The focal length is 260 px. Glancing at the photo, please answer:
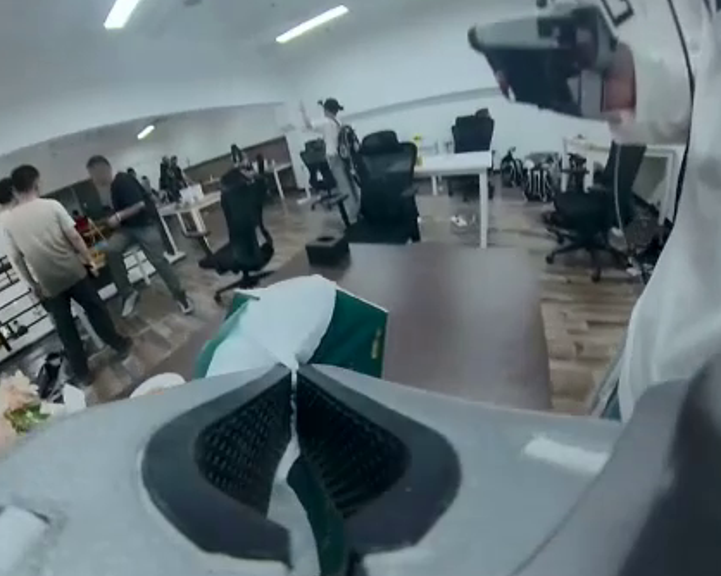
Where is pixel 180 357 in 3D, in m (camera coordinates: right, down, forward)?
(-0.440, 0.196, 0.559)

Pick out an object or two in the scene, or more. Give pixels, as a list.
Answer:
- white tissue (276,323)

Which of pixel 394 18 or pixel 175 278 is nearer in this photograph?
pixel 175 278

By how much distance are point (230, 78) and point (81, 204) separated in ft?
16.37

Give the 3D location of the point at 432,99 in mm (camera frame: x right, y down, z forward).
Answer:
(1337, -3031, 3676)

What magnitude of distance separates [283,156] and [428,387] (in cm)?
598.1

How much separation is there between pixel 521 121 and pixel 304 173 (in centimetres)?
431.4

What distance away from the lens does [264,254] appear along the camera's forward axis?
6.086ft

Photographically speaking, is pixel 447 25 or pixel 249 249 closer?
pixel 249 249

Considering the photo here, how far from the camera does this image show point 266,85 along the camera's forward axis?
379.5cm

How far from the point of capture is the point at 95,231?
1490 millimetres

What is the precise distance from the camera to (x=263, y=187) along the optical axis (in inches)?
67.04

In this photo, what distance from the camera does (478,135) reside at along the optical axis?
3.29 meters

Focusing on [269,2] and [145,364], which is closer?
[145,364]

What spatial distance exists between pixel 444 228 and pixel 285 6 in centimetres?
389.9

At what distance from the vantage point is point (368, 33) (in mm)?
3166

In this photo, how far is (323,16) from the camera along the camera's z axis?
7.561 ft

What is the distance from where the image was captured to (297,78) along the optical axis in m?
3.95
